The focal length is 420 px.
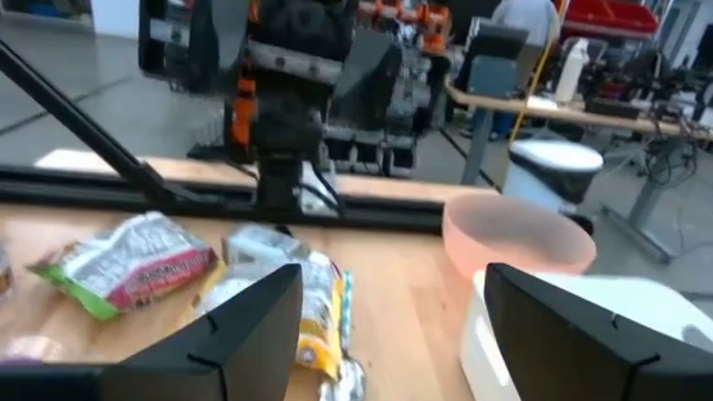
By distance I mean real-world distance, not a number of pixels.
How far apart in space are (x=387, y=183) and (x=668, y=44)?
17.334ft

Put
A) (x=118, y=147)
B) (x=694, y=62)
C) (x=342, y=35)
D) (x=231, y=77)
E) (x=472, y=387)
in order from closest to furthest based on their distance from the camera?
1. (x=231, y=77)
2. (x=342, y=35)
3. (x=472, y=387)
4. (x=118, y=147)
5. (x=694, y=62)

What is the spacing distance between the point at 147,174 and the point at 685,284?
2.787m

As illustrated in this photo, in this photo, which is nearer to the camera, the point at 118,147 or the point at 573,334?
the point at 573,334

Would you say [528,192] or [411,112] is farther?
[528,192]

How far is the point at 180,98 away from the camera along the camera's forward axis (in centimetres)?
382.9

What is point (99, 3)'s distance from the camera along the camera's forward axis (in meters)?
4.780

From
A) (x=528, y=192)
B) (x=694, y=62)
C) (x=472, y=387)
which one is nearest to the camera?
(x=472, y=387)

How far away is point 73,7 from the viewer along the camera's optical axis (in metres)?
4.989

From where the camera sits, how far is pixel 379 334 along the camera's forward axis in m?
0.385

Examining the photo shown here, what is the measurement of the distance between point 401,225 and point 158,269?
1.001ft

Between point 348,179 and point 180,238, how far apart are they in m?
0.330

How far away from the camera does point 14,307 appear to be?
350mm

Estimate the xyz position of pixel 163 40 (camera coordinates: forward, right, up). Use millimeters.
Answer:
(241, -112, 93)

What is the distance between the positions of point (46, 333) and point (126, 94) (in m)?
3.989

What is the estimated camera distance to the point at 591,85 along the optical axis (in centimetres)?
255.8

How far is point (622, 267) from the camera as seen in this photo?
237.6cm

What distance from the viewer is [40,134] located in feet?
9.124

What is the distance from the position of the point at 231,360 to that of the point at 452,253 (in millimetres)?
442

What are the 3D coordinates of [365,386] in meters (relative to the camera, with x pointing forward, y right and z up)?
(0.328, 0.007, -0.148)

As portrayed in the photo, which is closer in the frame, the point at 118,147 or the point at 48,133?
the point at 118,147

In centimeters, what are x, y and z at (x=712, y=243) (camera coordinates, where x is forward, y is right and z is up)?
(281.1, 241.9, -29.3)

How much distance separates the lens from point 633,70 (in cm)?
290.1
